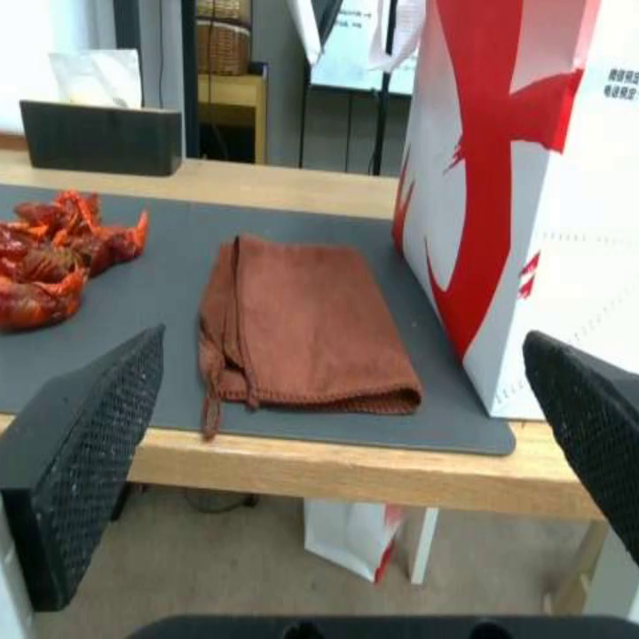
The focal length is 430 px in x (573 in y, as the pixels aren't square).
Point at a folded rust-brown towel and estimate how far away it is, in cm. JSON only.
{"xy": [301, 323], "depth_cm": 35.9}
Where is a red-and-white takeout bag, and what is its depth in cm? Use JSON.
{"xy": [580, 195], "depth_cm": 24.9}
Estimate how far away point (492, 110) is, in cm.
28.0
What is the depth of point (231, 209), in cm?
64.5
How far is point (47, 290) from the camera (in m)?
0.34
